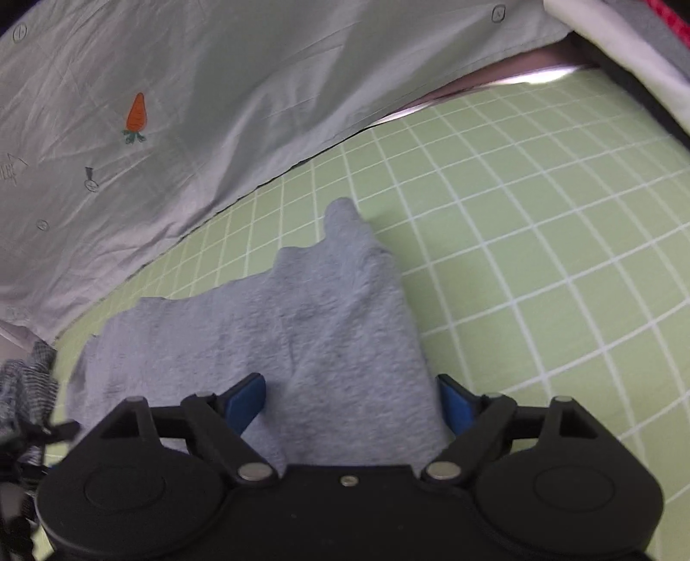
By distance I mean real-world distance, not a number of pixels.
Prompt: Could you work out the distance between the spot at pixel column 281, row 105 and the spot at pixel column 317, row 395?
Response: 325 mm

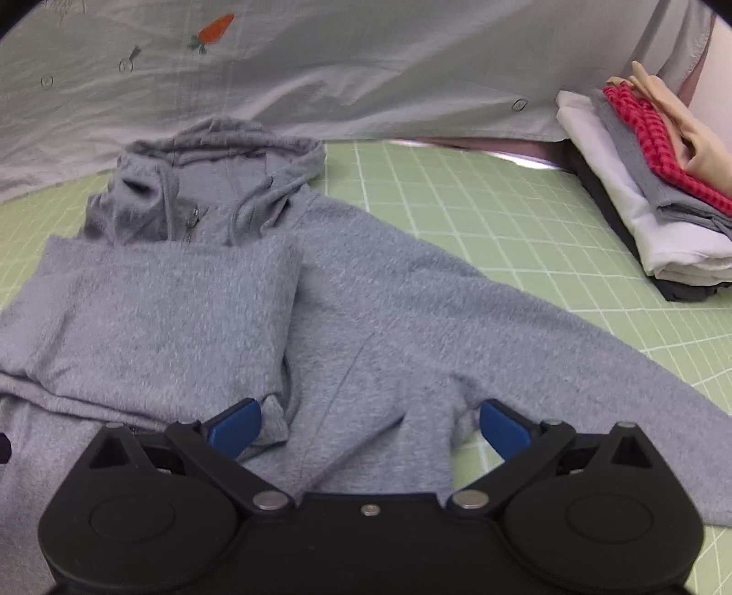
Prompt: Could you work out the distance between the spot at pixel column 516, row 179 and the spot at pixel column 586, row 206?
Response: 110 mm

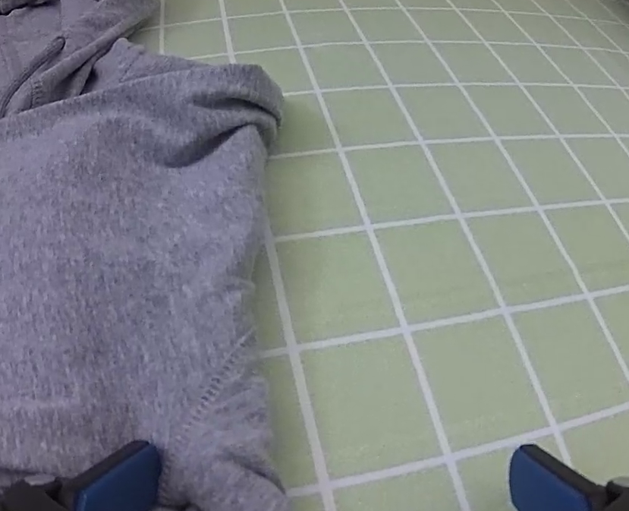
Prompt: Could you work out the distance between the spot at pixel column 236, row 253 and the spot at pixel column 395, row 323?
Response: 59 mm

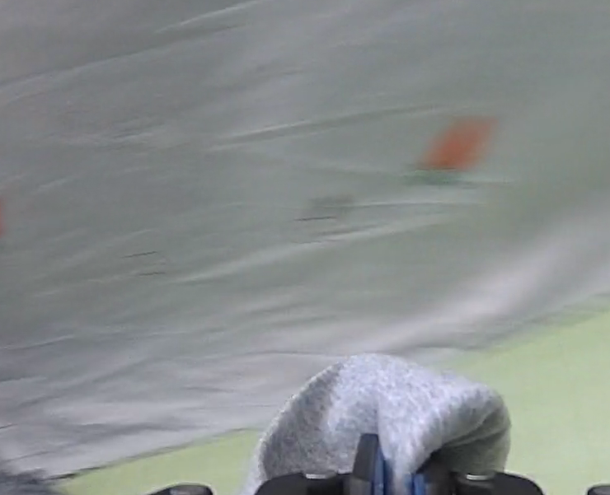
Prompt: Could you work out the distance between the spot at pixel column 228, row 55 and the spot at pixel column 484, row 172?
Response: 235 mm

